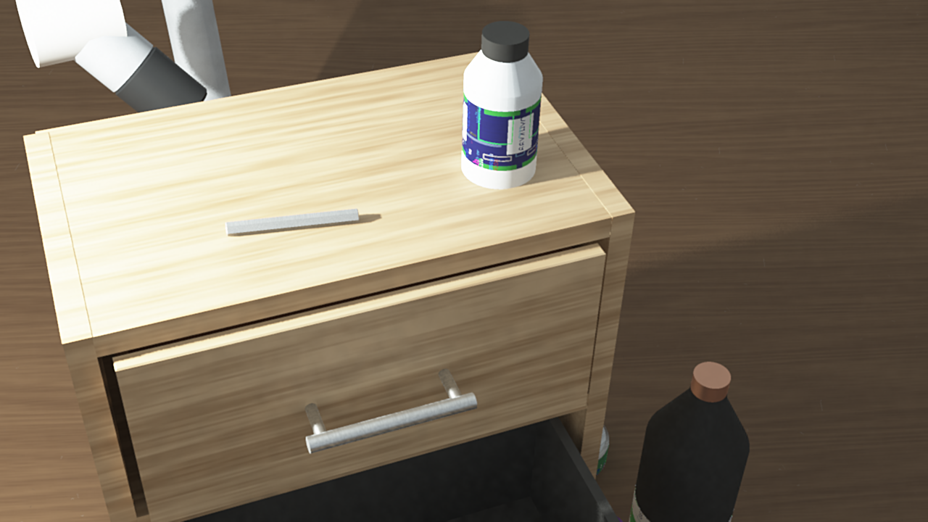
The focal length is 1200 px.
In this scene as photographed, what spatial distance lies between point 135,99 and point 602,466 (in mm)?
607

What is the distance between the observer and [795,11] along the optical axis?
2070 mm

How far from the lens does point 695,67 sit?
6.306ft

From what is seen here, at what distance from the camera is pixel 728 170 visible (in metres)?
1.711

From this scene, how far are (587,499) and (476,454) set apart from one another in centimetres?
10.9

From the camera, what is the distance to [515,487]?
1009 millimetres

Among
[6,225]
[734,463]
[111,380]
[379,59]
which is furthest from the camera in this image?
[379,59]

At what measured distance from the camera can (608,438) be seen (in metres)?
1.282

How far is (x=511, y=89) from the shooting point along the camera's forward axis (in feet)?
2.484

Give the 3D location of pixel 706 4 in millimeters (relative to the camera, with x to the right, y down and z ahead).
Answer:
(421, -445, 2080)

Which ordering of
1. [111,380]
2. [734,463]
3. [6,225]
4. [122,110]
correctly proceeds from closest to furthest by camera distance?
[111,380] → [734,463] → [6,225] → [122,110]

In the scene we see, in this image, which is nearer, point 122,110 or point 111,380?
point 111,380

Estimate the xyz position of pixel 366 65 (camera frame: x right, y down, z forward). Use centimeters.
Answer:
(-15.5, -31.0, 190.2)

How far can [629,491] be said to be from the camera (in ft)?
4.159

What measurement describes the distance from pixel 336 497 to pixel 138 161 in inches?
11.88

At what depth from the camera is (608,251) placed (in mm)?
803

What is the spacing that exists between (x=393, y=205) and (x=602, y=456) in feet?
1.866

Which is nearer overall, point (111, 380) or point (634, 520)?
point (111, 380)

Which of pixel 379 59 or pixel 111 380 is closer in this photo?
pixel 111 380

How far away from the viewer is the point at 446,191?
80.2cm

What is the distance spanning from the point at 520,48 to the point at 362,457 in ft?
0.976

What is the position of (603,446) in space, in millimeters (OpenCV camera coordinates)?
(148, 196, 1269)

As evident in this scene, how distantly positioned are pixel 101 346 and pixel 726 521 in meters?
0.589
